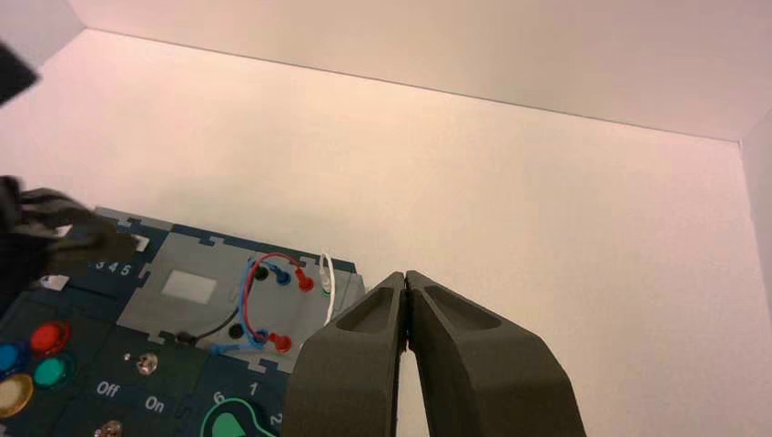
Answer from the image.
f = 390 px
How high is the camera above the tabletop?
42.6 cm.

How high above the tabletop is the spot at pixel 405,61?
4.2 cm.

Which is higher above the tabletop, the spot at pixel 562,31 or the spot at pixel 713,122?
The spot at pixel 562,31.

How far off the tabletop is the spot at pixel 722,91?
7.2 cm.

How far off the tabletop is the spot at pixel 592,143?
0.0 cm.

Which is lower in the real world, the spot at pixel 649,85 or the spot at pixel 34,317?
The spot at pixel 649,85.

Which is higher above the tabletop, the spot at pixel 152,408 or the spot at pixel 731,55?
The spot at pixel 731,55.

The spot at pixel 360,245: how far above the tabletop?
0.0 cm.

